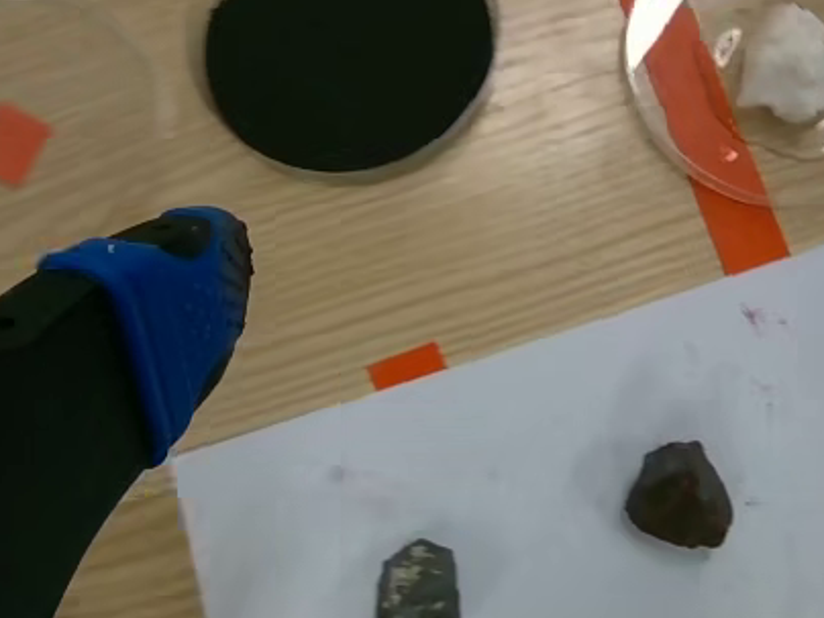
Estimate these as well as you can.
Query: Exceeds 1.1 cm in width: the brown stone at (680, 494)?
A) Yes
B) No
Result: A)
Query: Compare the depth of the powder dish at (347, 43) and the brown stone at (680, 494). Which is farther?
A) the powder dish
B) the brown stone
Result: A)
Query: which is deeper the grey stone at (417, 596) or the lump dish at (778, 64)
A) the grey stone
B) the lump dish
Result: B)
